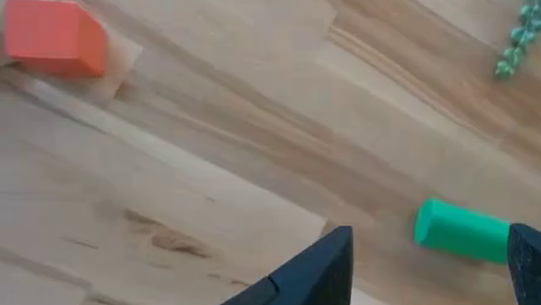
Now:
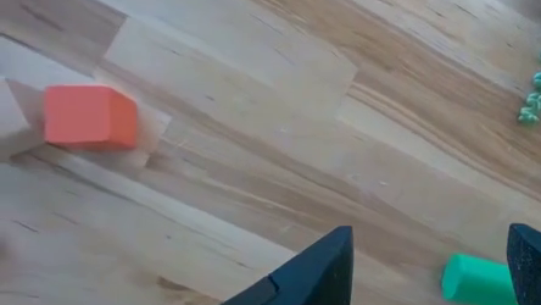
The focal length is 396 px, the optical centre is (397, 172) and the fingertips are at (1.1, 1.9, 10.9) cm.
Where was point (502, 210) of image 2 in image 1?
[477, 161]
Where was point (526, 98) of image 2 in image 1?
[503, 53]
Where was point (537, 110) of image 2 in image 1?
[514, 65]
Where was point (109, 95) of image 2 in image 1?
[77, 13]
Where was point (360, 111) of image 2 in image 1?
[338, 55]
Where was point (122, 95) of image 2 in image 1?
[91, 18]
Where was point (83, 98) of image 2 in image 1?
[47, 14]
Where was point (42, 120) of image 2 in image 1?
[1, 36]
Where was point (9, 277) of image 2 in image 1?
out of view
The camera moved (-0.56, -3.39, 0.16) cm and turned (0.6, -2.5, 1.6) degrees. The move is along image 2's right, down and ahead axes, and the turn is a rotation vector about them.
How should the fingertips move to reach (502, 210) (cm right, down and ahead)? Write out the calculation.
In image 1: (477, 161)
Lens distortion: small
With the camera's turn undone = (477, 161) rotated by (-0.6, 2.5, -1.6) degrees = (495, 163)
Parallax in y = 163 - 210 = -47 px
Pixels from centre = 163 - 172 = -9 px
Depth = (focal length * move down - pixels from centre * move ahead) / parallax = (396 * (-3.39) - (-9) * 0.16) / (-47) = (-1342.44 - (-1.44)) / (-47) = -1341 / (-47) = 28.5 cm
Right of the camera = (x - centre x) * depth / focal length = (502 - 397) * 28.5 / 396 = 7.6 cm
Down from the camera = (y - centre y) * depth / focal length = (210 - 172) * 28.5 / 396 = 2.7 cm
Offset = (right, down, depth) - fingertips = (7.6, 2.7, 28.5) - (1.1, 1.9, 10.9) = (6.5, 0.8, 17.6) cm
Would closing now pinch that exact spot? no
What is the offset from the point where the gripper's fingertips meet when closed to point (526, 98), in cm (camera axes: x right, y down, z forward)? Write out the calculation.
In image 1: (503, 53)
Lens distortion: small
With the camera's turn undone = (503, 53) rotated by (-0.6, 2.5, -1.6) degrees = (518, 53)
Parallax in y = 53 - 98 = -45 px
Pixels from centre = 53 - 172 = -119 px
Depth = (focal length * move down - pixels from centre * move ahead) / parallax = (396 * (-3.39) - (-119) * 0.16) / (-45) = (-1342.44 - (-19.04)) / (-45) = -1323.4 / (-45) = 29.4 cm
Right of the camera = (x - centre x) * depth / focal length = (526 - 397) * 29.4 / 396 = 9.6 cm
Down from the camera = (y - centre y) * depth / focal length = (98 - 172) * 29.4 / 396 = -5.5 cm
Offset = (right, down, depth) - fingertips = (9.6, -5.5, 29.4) - (1.1, 1.9, 10.9) = (8.5, -7.4, 18.5) cm
Would closing now pinch that exact spot? no
